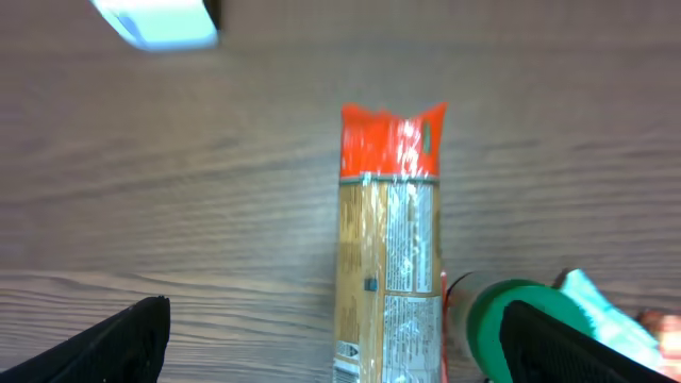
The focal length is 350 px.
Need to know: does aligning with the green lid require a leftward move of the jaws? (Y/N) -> N
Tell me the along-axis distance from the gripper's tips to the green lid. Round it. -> ~9 cm
